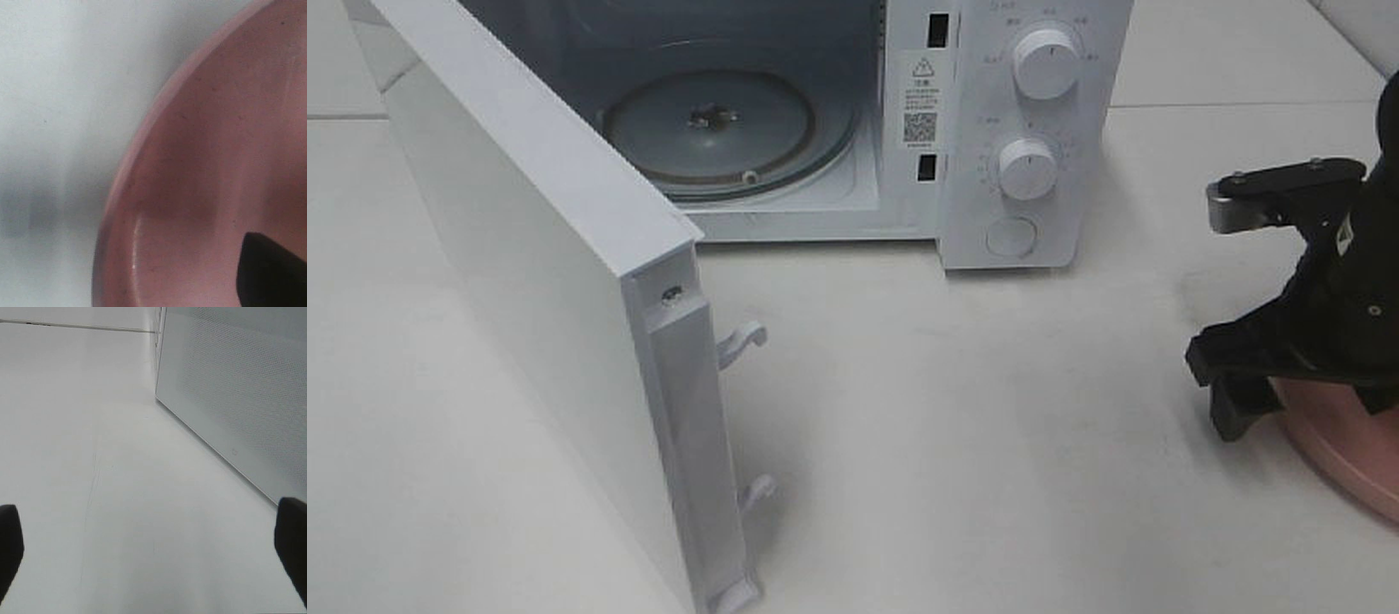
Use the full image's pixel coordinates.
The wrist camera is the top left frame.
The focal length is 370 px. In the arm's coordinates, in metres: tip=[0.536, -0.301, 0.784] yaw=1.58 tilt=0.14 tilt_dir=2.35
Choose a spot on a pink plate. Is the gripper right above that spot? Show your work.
Pink plate: pixel (229, 185)
Spot straight below the gripper: (106, 236)
Gap right in the picture: about 0.046 m
Gap up in the picture: about 0.018 m
Picture right, in the arm's axes = (cos(yaw), sin(yaw)) = (cos(1.58), sin(1.58)) = (-0.009, 1.000)
Picture up, in the arm's axes = (-sin(yaw), cos(yaw)) = (-1.000, -0.009)
Move = gap right * picture right + gap up * picture up = 0.046 * (-0.009, 1.000) + 0.018 * (-1.000, -0.009) = (-0.018, 0.046) m
Target = tip + move = (0.536, -0.301) + (-0.018, 0.046) = (0.518, -0.255) m
Distance to move = sqrt((-0.018)^2 + 0.046^2) = 0.049 m
Lined up (within 0.02 m)? 0.049 >= 0.02, so no
